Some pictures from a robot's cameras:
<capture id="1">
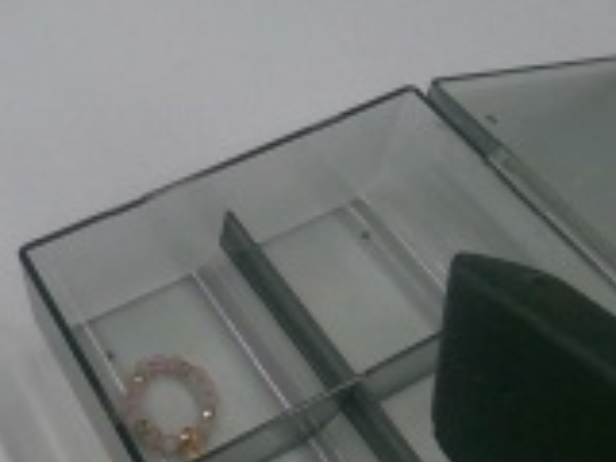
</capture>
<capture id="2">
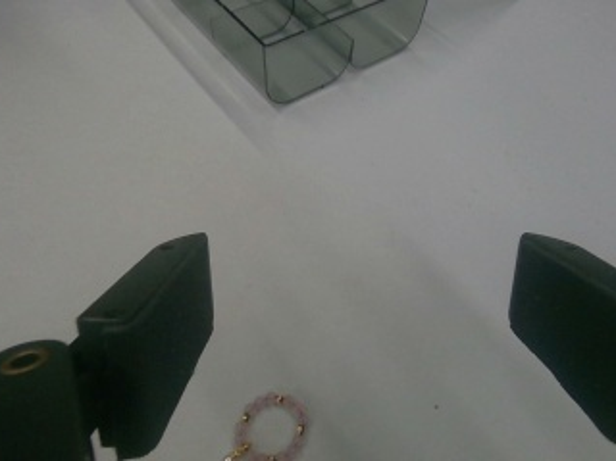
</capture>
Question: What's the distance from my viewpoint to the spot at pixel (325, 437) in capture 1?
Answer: Approximately 227 mm

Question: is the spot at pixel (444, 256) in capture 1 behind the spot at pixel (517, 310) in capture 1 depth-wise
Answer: Yes

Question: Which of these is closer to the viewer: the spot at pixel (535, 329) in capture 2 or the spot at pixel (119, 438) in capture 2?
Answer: The spot at pixel (119, 438) in capture 2

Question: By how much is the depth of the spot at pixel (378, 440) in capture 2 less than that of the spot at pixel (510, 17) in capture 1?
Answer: 200 mm

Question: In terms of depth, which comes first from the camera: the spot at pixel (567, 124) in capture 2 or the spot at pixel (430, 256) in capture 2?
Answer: The spot at pixel (430, 256) in capture 2

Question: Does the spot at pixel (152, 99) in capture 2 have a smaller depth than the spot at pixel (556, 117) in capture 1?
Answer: Yes

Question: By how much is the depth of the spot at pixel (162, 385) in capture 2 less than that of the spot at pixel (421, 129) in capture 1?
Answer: 185 mm

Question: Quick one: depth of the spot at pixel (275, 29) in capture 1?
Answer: Approximately 336 mm

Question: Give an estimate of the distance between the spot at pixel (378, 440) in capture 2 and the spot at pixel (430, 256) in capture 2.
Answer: Approximately 88 mm

